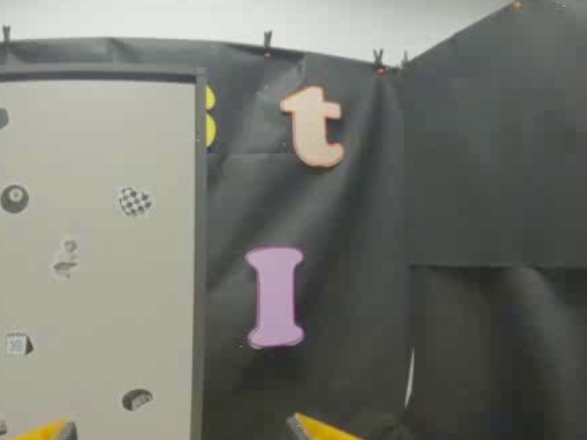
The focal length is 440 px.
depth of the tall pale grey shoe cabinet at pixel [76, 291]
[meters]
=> 0.588 m
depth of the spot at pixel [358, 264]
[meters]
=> 1.419 m
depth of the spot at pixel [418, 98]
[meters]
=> 1.477 m
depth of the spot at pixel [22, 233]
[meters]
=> 0.568 m
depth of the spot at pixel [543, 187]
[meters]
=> 1.050 m
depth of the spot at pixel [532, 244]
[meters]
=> 1.074 m
